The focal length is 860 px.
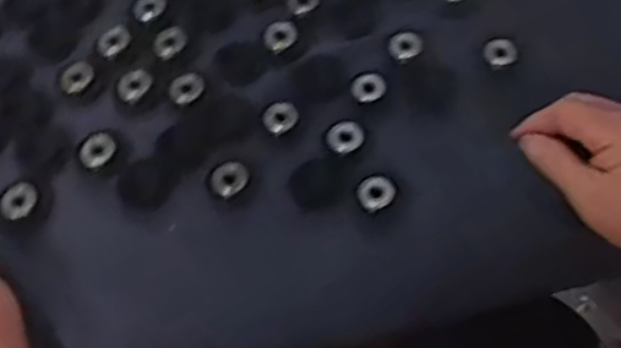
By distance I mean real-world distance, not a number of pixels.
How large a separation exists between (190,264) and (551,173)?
0.22 m

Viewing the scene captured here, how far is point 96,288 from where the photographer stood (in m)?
0.51

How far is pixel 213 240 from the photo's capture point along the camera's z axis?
1.727 feet

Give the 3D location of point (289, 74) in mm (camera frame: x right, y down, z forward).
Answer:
(-14, -67, 574)

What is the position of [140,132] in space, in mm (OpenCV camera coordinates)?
(-110, -27, 562)

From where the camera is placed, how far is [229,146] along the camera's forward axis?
0.55 meters

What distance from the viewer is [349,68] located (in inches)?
22.51

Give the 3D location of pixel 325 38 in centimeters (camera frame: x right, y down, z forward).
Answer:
(1.0, -9.2, 58.4)

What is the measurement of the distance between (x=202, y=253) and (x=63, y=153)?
0.381ft

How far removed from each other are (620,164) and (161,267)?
27.4cm

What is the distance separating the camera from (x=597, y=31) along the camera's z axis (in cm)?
71.6

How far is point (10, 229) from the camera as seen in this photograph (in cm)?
53.5

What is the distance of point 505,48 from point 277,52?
15.4 centimetres

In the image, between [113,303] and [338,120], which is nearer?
[113,303]

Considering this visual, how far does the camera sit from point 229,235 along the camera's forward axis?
0.53m

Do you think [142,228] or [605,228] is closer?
[605,228]

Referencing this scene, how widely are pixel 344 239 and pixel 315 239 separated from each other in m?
0.02

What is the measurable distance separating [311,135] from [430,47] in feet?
0.33

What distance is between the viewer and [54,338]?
1.645ft

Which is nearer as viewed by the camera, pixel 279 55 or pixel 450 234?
pixel 450 234

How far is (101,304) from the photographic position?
1.671 ft
